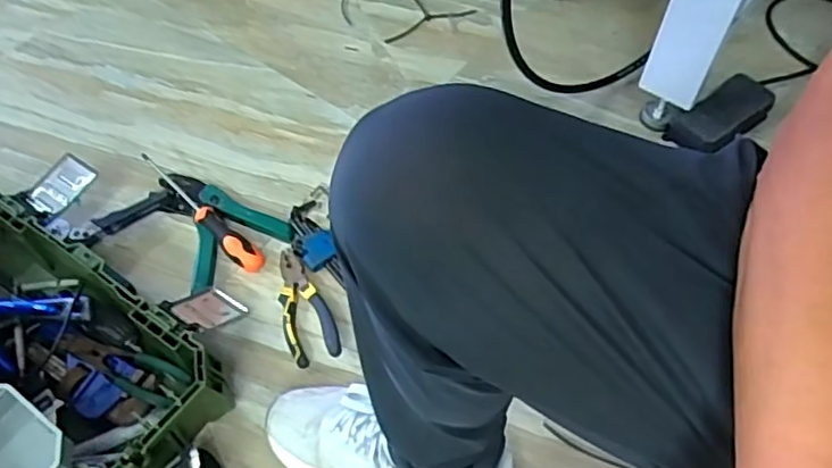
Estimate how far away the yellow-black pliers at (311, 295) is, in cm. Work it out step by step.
Opposite edges: (294, 251), (328, 353)
Actual span across the line of sight ≈ 13.0 cm
Apparent span = √((328 − 294)² + (353 − 251)²) = 108 px
Focal length ≈ 670 px
Depth = focal length × actual span ÷ apparent span = 670 × 13.0 ÷ 108 = 80.6 cm
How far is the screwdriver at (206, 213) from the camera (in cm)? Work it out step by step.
Opposite edges: (141, 156), (265, 263)
Actual span across the line of sight ≈ 21.4 cm
Apparent span = √((265 − 141)² + (263 − 156)²) = 164 px
Depth = focal length × actual span ÷ apparent span = 670 × 21.4 ÷ 164 = 87.4 cm
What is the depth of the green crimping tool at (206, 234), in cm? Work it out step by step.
Opposite edges: (71, 240), (289, 229)
Actual span across the line of sight ≈ 28.8 cm
Apparent span = √((289 − 71)² + (240 − 229)²) = 218 px
Depth = focal length × actual span ÷ apparent span = 670 × 28.8 ÷ 218 = 88.5 cm
